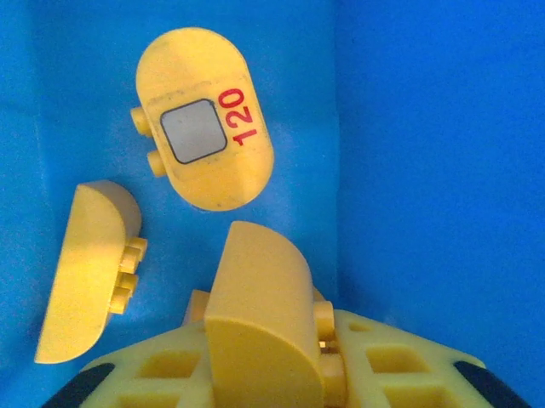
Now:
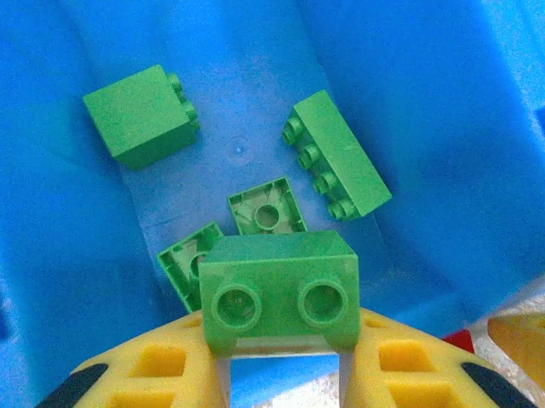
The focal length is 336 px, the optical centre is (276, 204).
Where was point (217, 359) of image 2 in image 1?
on the gripper
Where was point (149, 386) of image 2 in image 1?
on the gripper
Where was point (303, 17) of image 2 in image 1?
out of view
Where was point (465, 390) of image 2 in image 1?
on the gripper
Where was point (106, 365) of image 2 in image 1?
on the gripper
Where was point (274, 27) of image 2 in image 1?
out of view
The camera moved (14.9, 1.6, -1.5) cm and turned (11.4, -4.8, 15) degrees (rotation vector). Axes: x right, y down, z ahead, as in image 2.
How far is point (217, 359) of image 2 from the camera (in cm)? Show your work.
Same point in image 1: it moves with the camera, so can't triangulate
Depth: about 6.4 cm
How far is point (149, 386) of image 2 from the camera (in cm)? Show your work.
Same point in image 1: it moves with the camera, so can't triangulate
Depth: about 5.7 cm
